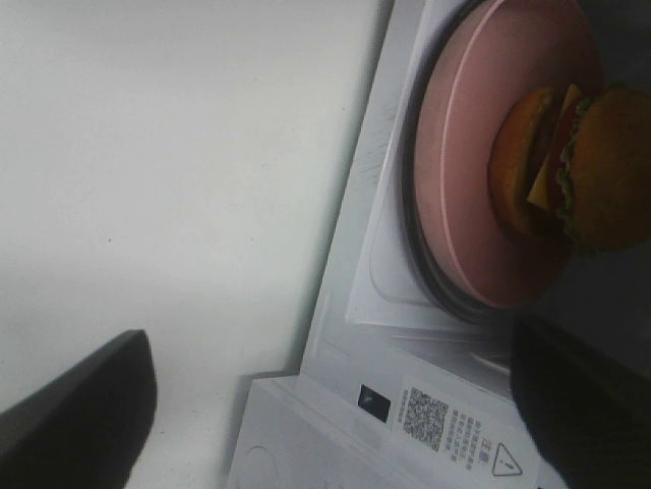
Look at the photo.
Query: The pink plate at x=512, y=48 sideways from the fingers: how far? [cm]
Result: 12.3 right
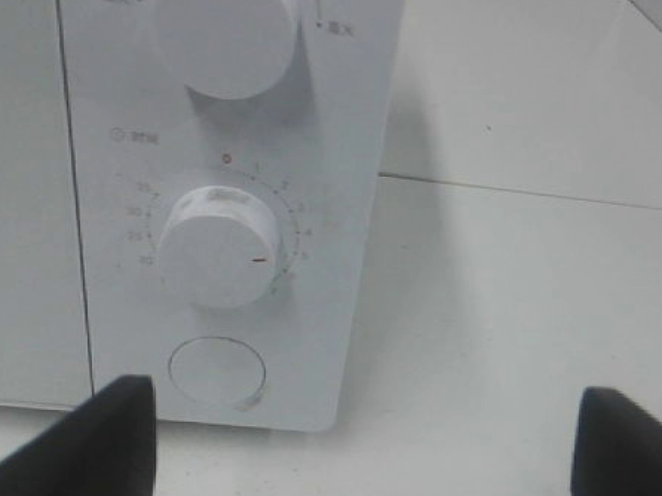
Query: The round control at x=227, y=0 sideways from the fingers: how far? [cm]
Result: 3.5 left
